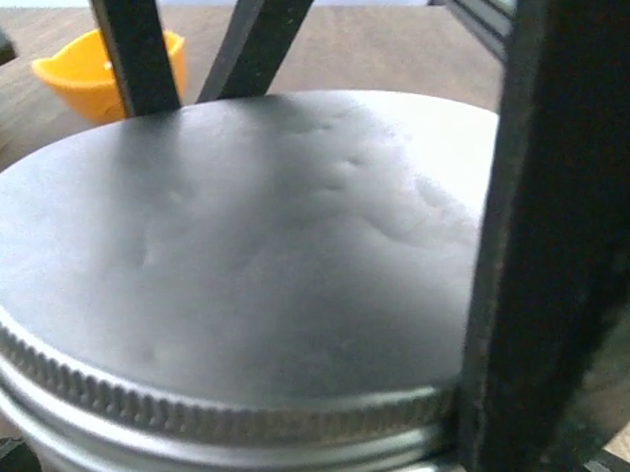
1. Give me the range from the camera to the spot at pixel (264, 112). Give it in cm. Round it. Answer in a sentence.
In camera coordinates, the spot at pixel (264, 112) has a depth of 9 centimetres.
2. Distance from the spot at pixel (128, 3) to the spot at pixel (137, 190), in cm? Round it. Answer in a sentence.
The distance of the spot at pixel (137, 190) from the spot at pixel (128, 3) is about 4 centimetres.
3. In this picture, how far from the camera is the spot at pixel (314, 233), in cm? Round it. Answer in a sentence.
In camera coordinates, the spot at pixel (314, 233) has a depth of 6 centimetres.
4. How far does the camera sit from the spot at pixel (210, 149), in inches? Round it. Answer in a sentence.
The spot at pixel (210, 149) lies at roughly 3 inches from the camera.
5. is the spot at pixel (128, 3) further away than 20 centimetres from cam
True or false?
false
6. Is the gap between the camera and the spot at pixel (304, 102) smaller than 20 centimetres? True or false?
true
